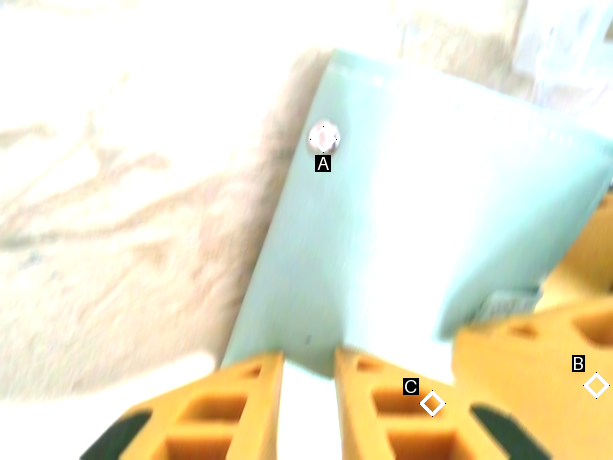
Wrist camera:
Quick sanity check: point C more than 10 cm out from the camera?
no

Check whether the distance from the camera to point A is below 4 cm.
no

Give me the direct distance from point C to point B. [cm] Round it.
3

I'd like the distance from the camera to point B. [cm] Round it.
6

